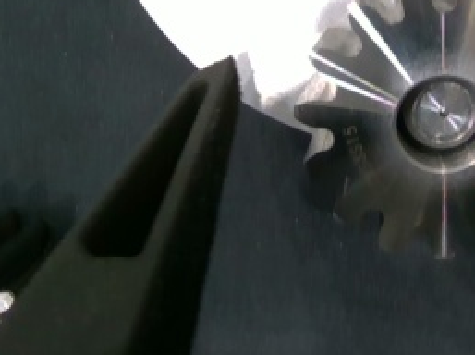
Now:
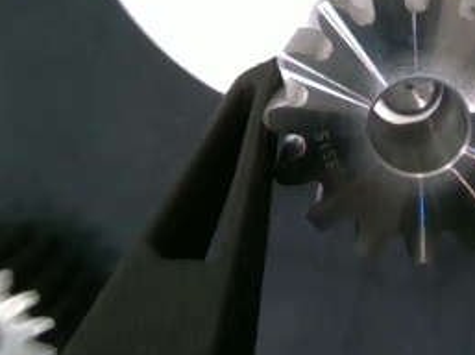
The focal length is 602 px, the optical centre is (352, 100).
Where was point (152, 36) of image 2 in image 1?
[163, 20]
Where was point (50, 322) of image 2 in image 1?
hidden
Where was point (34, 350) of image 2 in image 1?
out of view
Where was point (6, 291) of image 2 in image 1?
out of view
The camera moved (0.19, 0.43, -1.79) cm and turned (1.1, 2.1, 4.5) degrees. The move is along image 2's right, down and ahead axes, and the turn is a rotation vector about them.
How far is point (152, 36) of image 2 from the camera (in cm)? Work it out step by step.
In image 1: (163, 20)
Lens distortion: small
Without the rotation = (163, 20) rotated by (-1.1, -2.1, -4.5) degrees = (134, 47)
Disparity in x = 134 - 152 = -18 px
Pixels from centre = 134 - 352 = -218 px
Depth = (focal length × move right - pixels from centre × move ahead) / disparity = (602 × 0.19 - (-218) × (-1.79)) / (-18) = (114.38 - 390.22) / (-18) = -275.84 / (-18) = 15.3 cm
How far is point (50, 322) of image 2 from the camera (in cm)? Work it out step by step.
In image 1: hidden, so can't triangulate
Depth by eye ≈ 15.0 cm
